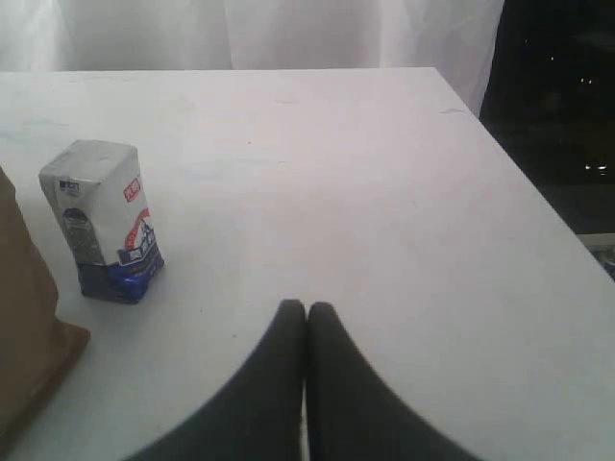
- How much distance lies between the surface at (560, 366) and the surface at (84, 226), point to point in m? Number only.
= 0.307
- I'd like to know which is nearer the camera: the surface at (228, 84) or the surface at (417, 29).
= surface at (228, 84)
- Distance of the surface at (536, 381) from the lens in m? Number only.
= 0.286
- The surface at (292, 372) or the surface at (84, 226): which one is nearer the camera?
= surface at (292, 372)
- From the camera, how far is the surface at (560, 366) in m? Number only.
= 0.295
